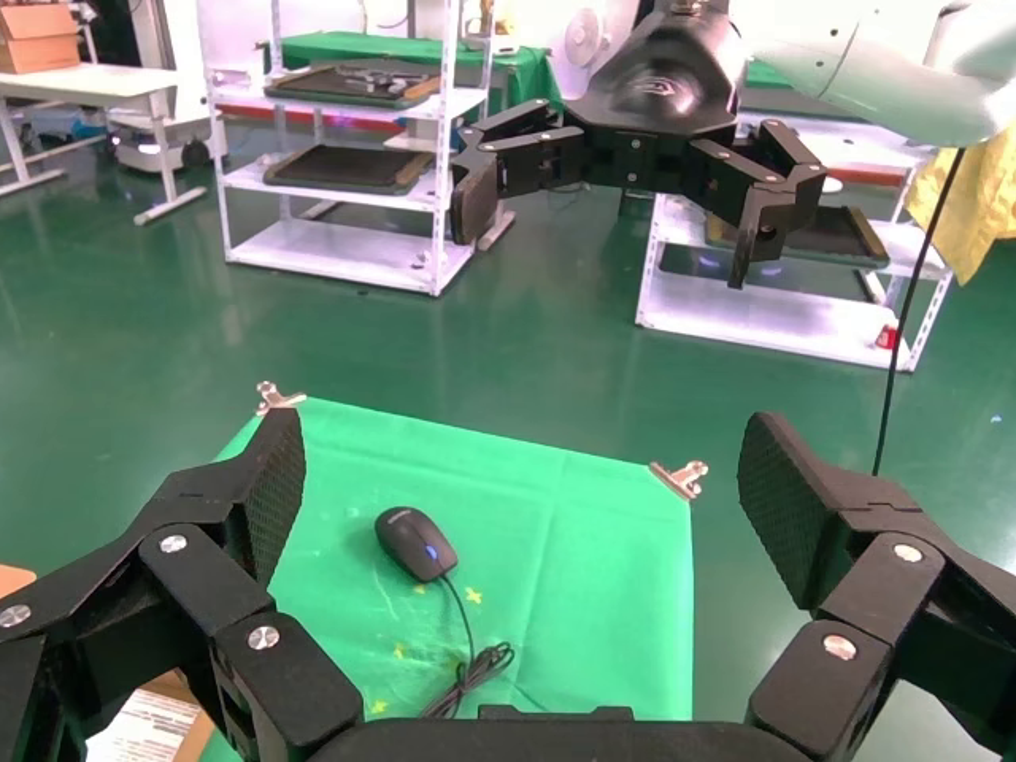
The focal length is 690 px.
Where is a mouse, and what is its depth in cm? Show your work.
Location: (415, 543)
Edges: (384, 512), (445, 573)
Apparent span = √((445 - 384)² + (573 - 512)²) = 86 px
Real span ≈ 8.8 cm
Depth = focal length · real span / apparent span = 690 · 8.8 / 86 = 70.6 cm
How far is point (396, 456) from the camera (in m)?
0.842
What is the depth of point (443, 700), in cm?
58.3
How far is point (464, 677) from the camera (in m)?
0.605
